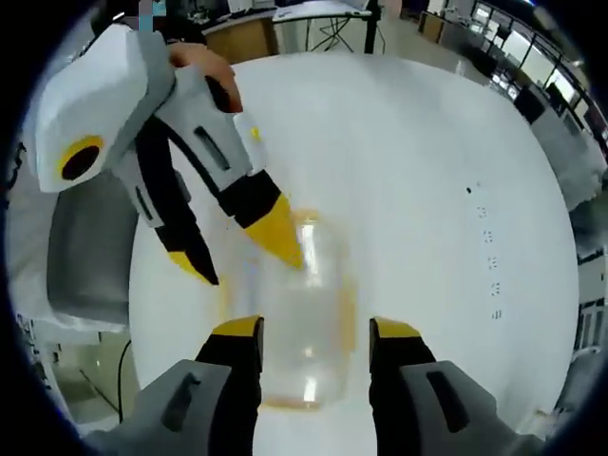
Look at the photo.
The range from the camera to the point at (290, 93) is 34 centimetres.
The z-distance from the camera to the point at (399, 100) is 33 centimetres.
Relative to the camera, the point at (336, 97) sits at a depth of 33 centimetres.
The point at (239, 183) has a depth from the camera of 9 centimetres.
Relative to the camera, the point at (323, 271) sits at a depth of 23 centimetres.
